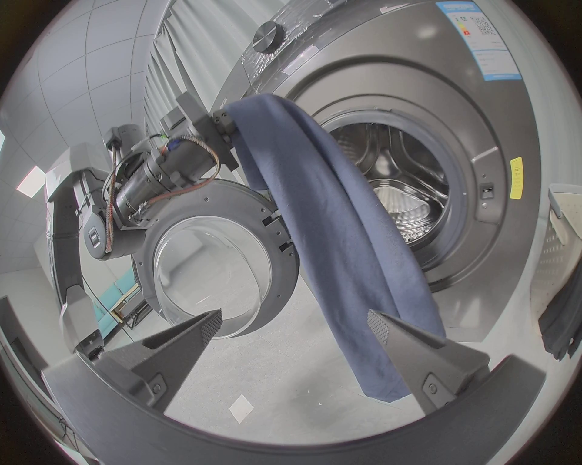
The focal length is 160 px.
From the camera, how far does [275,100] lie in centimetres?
14.1

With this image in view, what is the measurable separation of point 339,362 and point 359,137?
739mm

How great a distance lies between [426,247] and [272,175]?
1.029ft

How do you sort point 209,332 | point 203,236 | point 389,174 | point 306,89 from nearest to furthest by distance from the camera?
point 209,332, point 306,89, point 203,236, point 389,174

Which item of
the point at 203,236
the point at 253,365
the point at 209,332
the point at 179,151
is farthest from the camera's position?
the point at 253,365

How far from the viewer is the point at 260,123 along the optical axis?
142mm

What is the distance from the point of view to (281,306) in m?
0.43

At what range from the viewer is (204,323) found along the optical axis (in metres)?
0.08

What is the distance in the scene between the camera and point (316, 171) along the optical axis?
0.501ft

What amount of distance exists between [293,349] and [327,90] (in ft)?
2.55

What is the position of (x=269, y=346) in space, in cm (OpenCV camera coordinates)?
(-9.8, 51.6, 60.5)

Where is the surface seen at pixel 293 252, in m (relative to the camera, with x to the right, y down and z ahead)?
(0.005, 0.053, 0.398)

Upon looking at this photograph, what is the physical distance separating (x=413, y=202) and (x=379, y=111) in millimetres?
410

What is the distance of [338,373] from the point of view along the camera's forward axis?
38.9 centimetres

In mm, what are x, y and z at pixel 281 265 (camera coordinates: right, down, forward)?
(-25, 88, 398)

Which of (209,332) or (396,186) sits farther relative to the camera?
(396,186)

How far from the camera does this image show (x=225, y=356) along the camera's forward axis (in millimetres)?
636

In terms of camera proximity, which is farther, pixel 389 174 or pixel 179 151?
pixel 389 174

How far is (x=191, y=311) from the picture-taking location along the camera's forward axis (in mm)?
366

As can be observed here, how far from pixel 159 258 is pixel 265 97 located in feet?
1.22

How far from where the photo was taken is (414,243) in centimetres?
29.8

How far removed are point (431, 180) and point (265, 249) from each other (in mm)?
523

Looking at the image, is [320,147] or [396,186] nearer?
[320,147]
